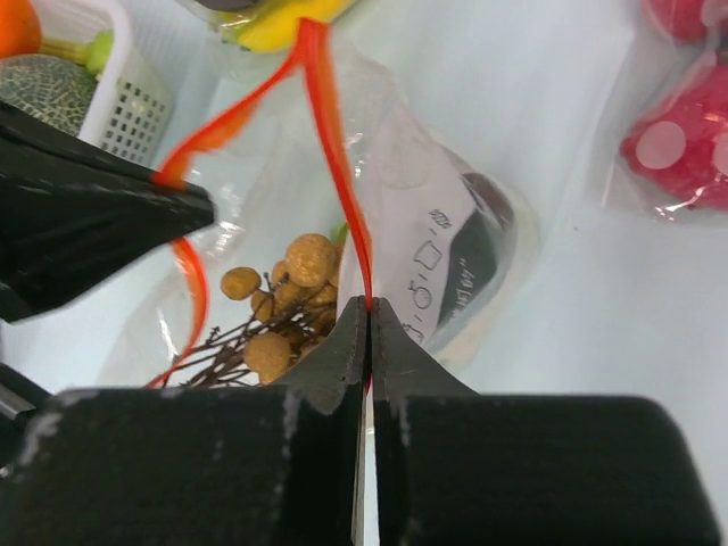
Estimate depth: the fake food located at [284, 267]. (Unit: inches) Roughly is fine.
It's 9 inches away.
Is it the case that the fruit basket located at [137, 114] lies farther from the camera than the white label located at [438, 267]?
Yes.
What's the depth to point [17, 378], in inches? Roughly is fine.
Somewhere near 19 inches.
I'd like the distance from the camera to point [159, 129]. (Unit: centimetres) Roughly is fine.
The camera is 42 centimetres from point [159, 129].
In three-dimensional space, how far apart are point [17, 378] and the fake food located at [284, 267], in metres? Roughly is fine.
About 0.43 metres, straight-line.
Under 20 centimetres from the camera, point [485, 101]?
No.
